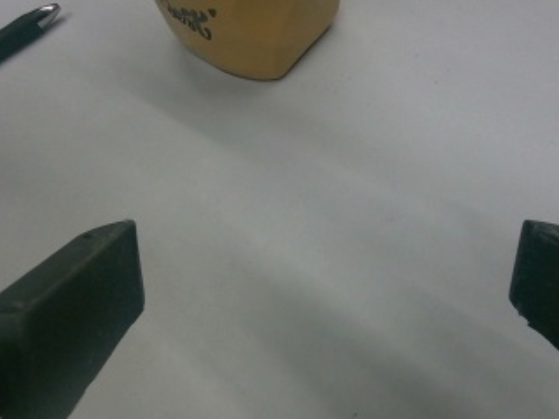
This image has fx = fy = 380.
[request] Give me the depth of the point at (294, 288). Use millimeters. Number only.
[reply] 131
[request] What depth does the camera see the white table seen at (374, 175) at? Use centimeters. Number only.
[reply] 14.2
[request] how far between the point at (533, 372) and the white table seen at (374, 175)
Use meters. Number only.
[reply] 0.079
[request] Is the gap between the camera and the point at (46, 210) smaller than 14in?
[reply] Yes.
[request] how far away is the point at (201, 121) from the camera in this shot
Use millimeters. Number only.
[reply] 171
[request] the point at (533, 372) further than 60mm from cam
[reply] Yes.
